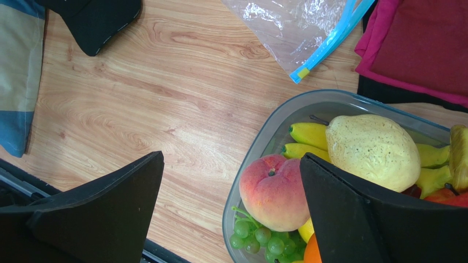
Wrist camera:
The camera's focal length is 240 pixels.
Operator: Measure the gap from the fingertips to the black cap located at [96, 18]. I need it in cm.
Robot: ~40.6 cm.
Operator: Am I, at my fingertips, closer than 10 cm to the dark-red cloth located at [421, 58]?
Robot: No.
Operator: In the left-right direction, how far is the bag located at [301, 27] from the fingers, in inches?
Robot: Right: 3.9 in.
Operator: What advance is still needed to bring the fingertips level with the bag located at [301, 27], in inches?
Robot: ~9.5 in.
